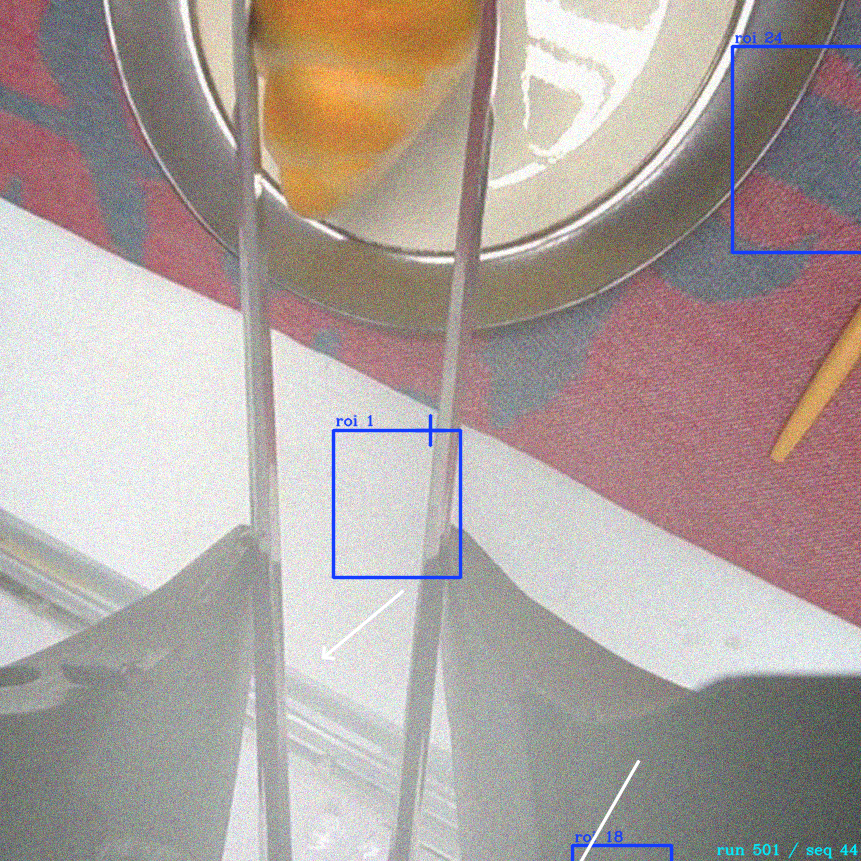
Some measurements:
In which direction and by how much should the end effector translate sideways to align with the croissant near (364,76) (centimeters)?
right 0.1 cm

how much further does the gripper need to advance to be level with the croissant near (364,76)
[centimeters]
10.4 cm

